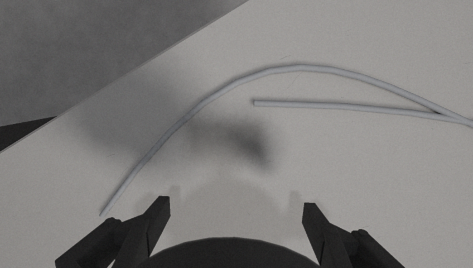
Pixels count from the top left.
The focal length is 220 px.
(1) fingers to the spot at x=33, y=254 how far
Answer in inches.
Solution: 8 inches
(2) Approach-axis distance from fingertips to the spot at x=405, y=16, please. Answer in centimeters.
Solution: 4 centimeters
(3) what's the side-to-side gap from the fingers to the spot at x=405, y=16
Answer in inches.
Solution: 4 inches to the right
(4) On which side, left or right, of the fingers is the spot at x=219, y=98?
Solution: left
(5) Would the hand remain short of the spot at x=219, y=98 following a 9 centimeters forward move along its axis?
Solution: no
